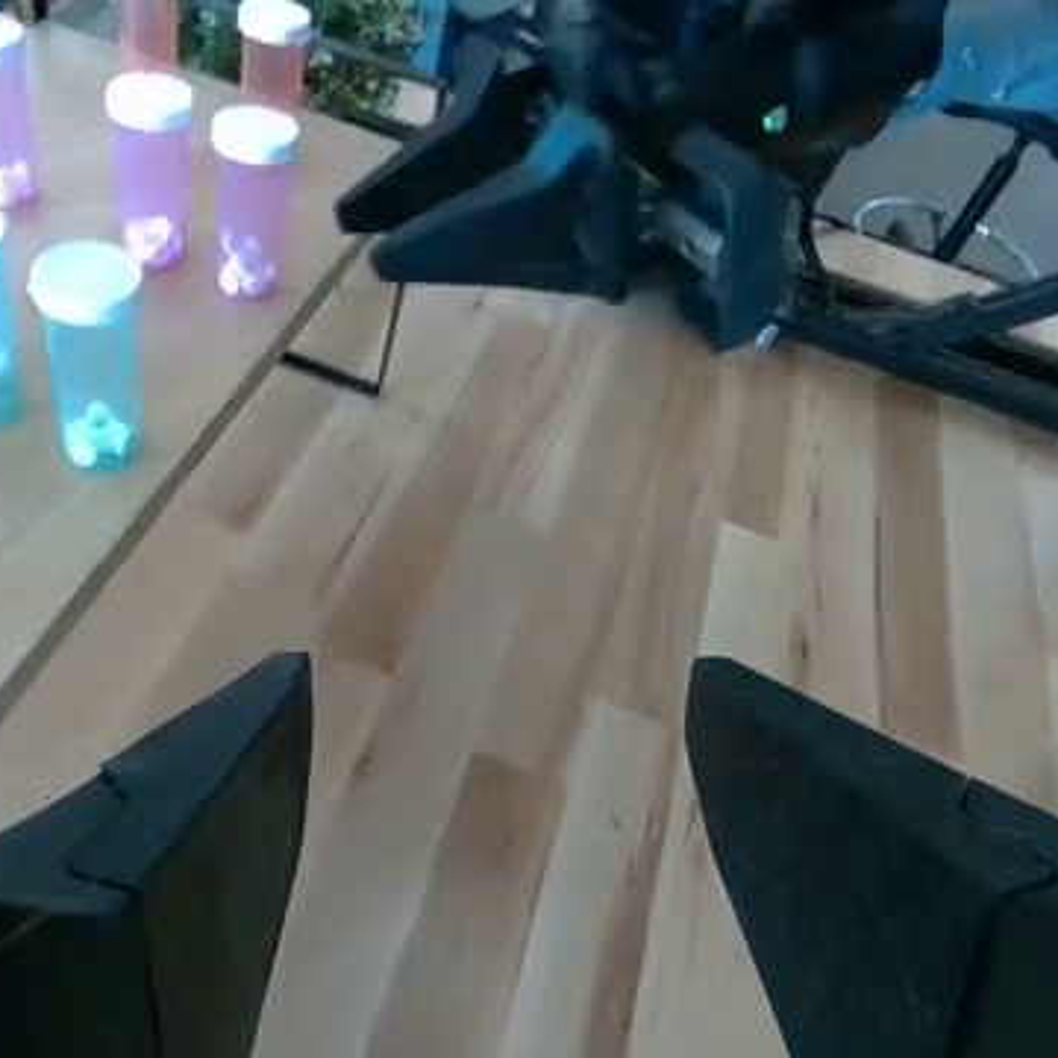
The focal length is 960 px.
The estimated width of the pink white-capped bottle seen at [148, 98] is 24 millimeters.
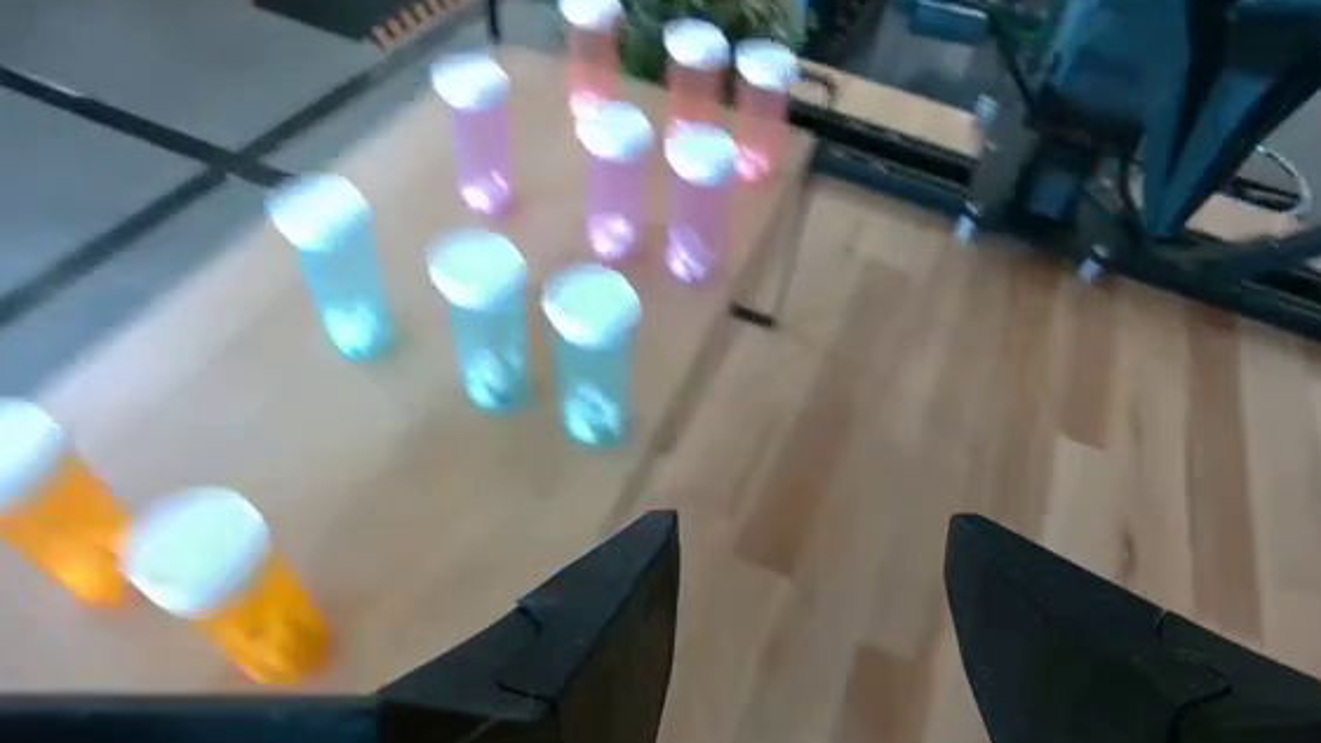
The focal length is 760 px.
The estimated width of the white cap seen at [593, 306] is 27 millimeters.
